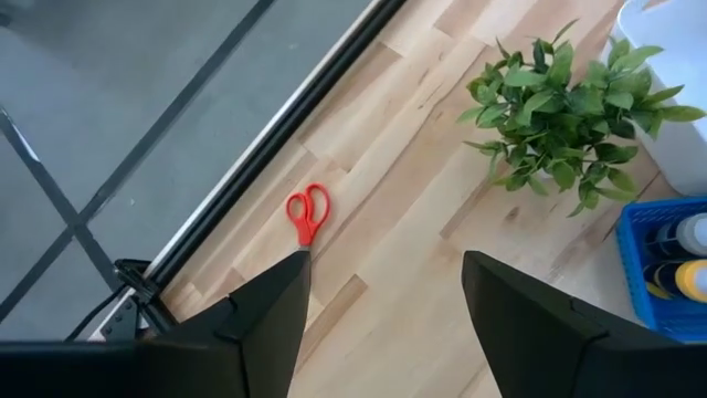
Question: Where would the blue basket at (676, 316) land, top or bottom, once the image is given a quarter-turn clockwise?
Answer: Bottom.

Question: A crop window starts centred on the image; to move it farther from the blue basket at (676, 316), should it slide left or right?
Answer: Left.

